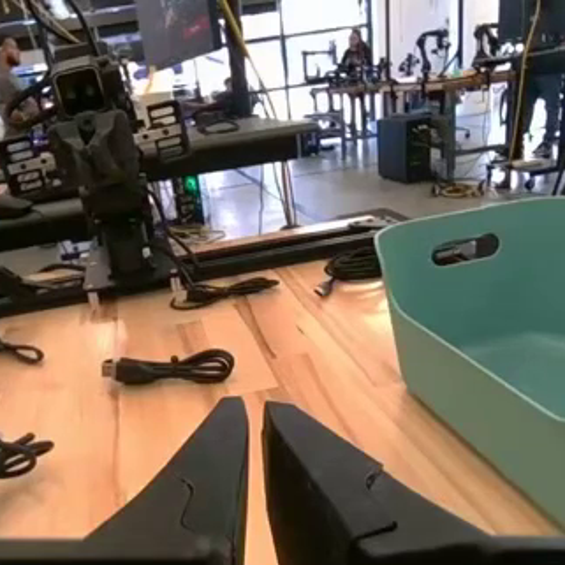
Aligning the TCP with the teal bin located at [562, 335] requires a shift to the right.
The axial distance from the jaws to the teal bin located at [562, 335] is 330mm.
